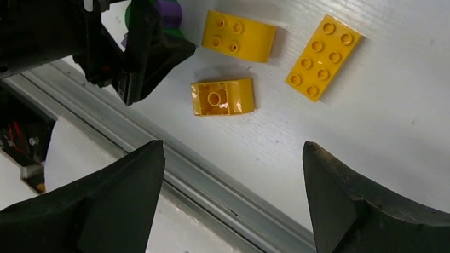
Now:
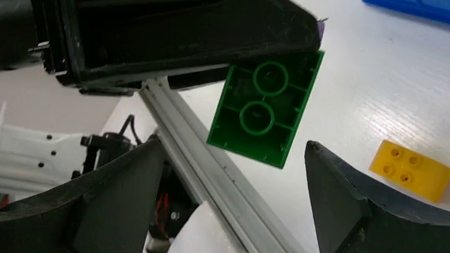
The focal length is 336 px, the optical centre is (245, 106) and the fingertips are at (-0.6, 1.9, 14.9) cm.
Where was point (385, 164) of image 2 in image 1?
[214, 38]
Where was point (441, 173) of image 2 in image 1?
[265, 33]
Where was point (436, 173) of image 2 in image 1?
[260, 35]
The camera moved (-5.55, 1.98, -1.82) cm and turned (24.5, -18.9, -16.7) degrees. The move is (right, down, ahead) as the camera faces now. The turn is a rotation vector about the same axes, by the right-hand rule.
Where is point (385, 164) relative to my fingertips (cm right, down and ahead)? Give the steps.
In image 1: (214, 38)
Lens distortion: small
With the camera's turn undone = (214, 38) rotated by (-24.5, 18.9, 16.7) degrees = (327, 194)
Shift in x = 327 − 385 = -58 px
Pixels from centre = 327 − 245 = 82 px
Depth = (focal length × move right − pixels from centre × move ahead) / shift = (336 × (-5.55) − 82 × (-1.82)) / (-58) = (-1864.8 − (-149.24)) / (-58) = -1715.56 / (-58) = 29.6 cm
Right of the camera ≈ 12.4 cm
Down from the camera ≈ 5.2 cm
From the fingertips = (right, down, depth) − fingertips = (12.4, 5.2, 29.6) − (-0.6, 1.9, 14.9) = (13.0, 3.3, 14.7) cm
Between the fingers? no
